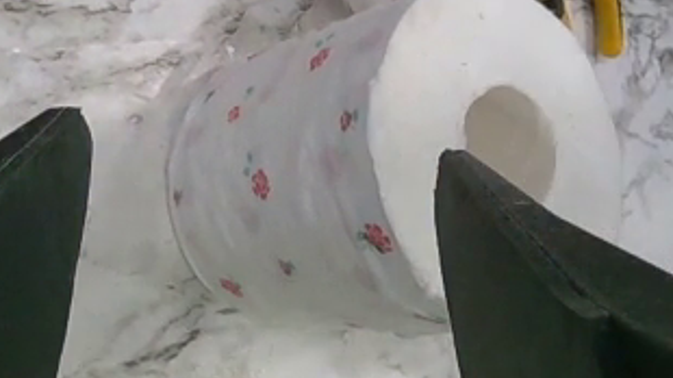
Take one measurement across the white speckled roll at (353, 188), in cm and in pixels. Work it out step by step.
Physical size ~ 15.2 cm
Edges: (186, 253), (601, 92)
Apparent size = sqrt((601 - 186)**2 + (253 - 92)**2) = 445 px
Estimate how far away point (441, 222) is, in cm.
14.2
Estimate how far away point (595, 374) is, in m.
0.07
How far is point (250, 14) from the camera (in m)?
0.35
